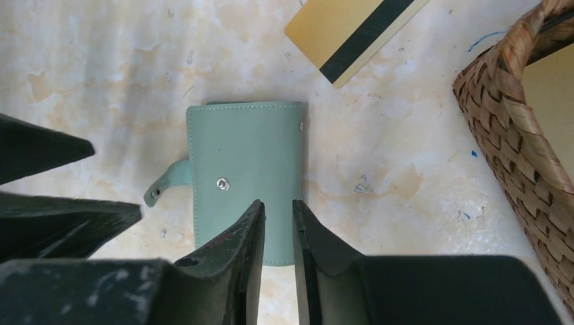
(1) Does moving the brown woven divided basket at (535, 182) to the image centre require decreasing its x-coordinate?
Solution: Yes.
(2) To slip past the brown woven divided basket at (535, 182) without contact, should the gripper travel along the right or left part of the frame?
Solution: Left.
